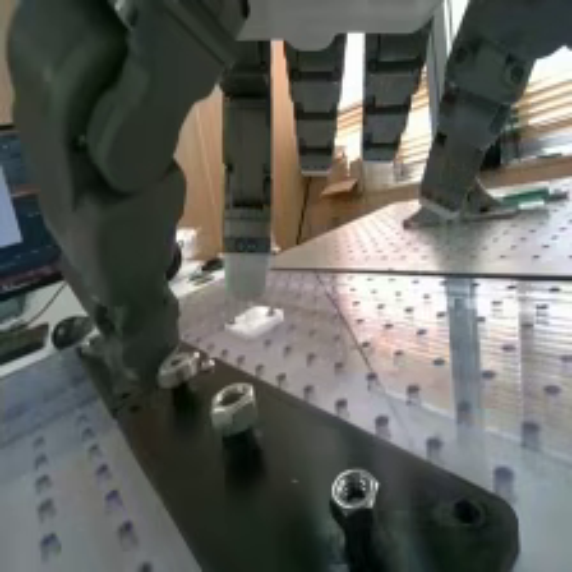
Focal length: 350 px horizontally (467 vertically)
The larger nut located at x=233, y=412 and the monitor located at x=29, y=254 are 39 in apart.
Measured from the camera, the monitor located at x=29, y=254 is 35 in away.
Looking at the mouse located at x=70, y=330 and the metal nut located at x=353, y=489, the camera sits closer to the metal nut.
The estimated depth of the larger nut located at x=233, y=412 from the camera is 6 in.
